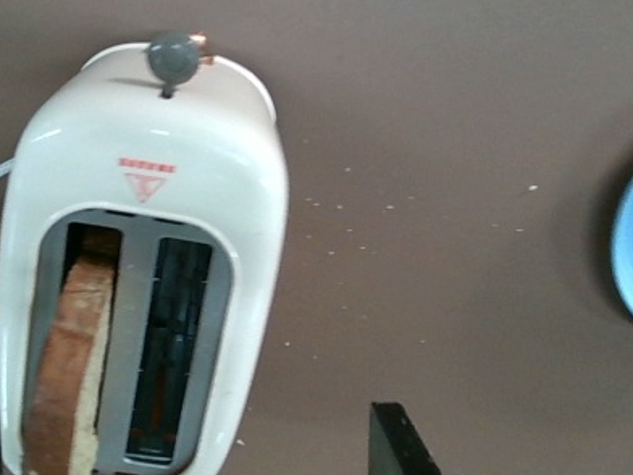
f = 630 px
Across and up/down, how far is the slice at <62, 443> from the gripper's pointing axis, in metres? Move 0.051 metres to the left and 0.041 metres down.
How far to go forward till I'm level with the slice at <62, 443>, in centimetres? I'd say 6.2 centimetres.
